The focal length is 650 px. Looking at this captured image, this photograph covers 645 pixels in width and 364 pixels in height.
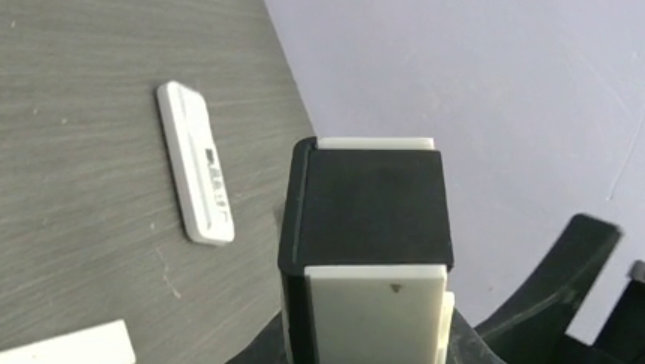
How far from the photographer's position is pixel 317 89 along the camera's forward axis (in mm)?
831

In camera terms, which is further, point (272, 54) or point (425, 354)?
point (272, 54)

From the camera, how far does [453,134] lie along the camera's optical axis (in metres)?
0.790

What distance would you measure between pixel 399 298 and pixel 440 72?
0.729 meters

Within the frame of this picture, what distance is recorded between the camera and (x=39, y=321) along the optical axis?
0.359 metres

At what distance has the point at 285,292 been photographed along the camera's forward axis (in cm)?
8.6

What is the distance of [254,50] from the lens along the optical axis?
2.436 feet

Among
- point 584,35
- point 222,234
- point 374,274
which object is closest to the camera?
point 374,274

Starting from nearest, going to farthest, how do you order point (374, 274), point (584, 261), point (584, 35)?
1. point (374, 274)
2. point (584, 261)
3. point (584, 35)

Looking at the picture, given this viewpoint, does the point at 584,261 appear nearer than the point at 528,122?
Yes

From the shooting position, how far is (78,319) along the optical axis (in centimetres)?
38.2

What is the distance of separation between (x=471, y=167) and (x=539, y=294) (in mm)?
548

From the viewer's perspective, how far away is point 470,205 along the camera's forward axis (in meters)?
0.794

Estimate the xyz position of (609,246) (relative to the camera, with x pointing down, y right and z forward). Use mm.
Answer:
(27, 123, 265)

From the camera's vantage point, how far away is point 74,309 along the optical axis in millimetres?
382

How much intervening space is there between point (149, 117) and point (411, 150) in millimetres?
445

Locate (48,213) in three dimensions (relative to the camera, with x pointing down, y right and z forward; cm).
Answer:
(1.9, -15.9, 39.3)

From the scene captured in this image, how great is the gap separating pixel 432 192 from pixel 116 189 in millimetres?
393

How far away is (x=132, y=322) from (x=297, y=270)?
364 mm

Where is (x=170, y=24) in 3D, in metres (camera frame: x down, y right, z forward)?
(-0.137, -0.132, 0.597)

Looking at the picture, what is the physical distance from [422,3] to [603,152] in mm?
278

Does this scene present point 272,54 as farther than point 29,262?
Yes

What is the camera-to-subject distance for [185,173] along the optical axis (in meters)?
0.509
